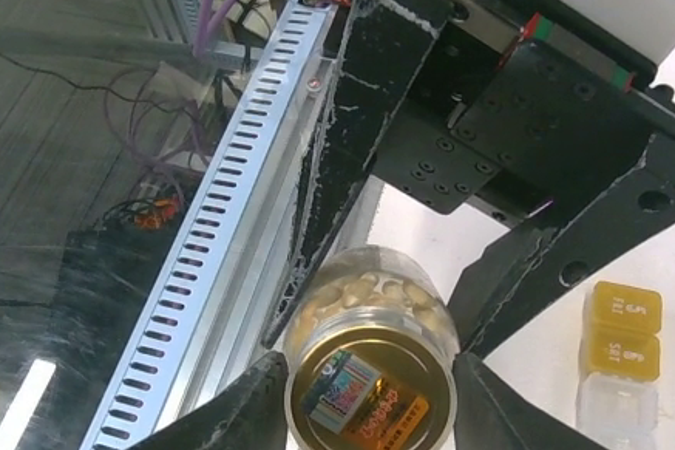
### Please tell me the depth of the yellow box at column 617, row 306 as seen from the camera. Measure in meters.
Maybe 0.36 m.

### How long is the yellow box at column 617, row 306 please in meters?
I make the yellow box at column 617, row 306 about 0.04 m.

